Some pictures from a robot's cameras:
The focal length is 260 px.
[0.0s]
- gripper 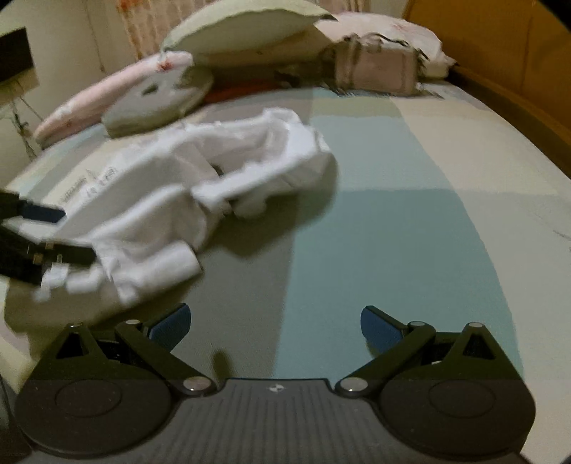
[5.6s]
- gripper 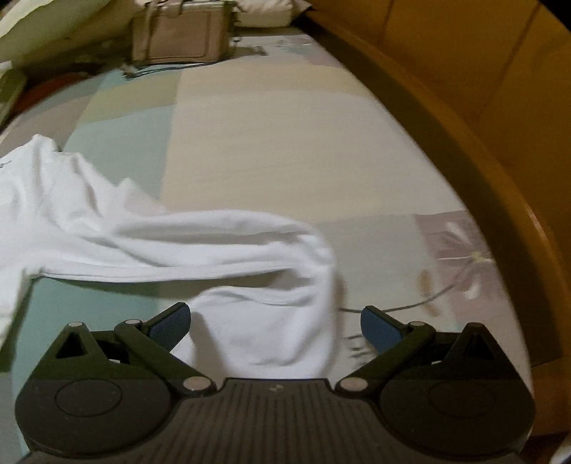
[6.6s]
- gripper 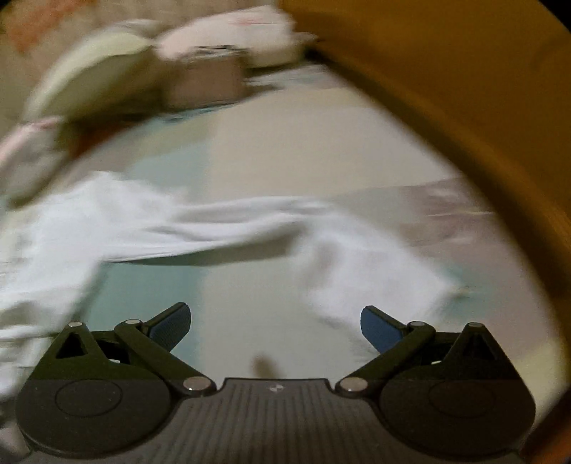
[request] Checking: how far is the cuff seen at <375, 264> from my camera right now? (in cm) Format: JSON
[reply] {"value_cm": 22.2}
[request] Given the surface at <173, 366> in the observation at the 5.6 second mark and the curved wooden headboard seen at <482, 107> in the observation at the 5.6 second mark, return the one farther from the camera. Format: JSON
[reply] {"value": "curved wooden headboard seen at <482, 107> in the observation at the 5.6 second mark"}
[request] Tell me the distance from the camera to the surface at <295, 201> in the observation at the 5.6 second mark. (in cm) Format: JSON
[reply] {"value_cm": 23.6}
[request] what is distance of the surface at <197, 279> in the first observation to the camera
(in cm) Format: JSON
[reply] {"value_cm": 21.0}
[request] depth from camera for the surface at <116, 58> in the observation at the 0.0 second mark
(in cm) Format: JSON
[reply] {"value_cm": 182.3}
